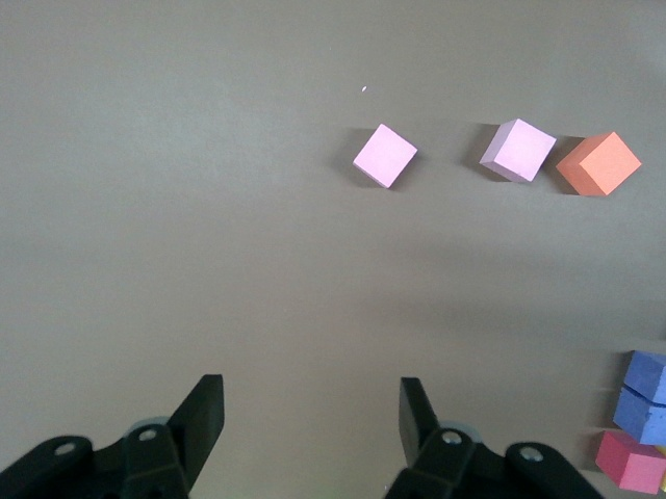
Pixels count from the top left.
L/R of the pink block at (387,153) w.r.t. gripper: Right.
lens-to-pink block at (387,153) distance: 53.5 cm.
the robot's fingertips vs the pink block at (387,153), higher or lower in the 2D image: Lower.
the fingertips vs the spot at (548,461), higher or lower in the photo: Higher.
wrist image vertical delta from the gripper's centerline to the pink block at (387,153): 16.3 cm up.
